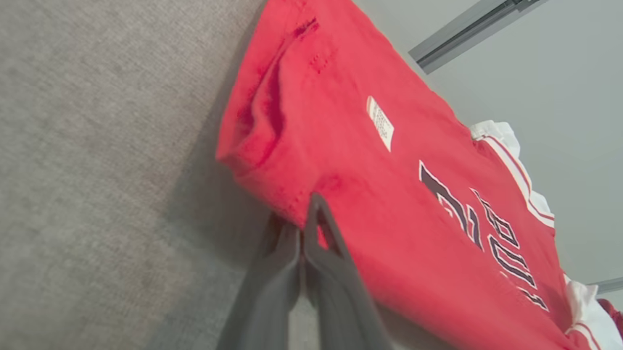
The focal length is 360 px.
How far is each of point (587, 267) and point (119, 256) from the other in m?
1.312

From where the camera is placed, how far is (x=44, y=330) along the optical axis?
7.8cm

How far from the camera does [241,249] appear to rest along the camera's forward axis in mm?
120

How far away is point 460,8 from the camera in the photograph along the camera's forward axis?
60.8 cm

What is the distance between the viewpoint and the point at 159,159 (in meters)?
0.112

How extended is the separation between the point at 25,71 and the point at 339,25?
0.518ft

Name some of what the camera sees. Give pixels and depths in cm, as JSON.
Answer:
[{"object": "garment", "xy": [408, 190], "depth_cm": 18.6}]

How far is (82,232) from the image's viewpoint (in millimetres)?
90

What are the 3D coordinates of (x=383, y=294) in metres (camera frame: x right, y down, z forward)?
(0.026, 0.044, 0.131)

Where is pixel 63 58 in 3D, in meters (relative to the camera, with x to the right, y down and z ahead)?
(-0.073, -0.035, 0.103)

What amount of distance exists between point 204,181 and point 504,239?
237 mm

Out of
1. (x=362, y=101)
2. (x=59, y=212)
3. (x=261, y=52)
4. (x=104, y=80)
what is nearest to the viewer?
(x=59, y=212)

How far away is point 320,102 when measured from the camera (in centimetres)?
15.9

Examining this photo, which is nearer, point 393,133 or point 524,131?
point 393,133

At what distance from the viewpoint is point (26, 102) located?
0.092 meters

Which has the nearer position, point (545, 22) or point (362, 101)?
point (362, 101)

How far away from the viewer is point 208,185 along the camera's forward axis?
4.76 inches
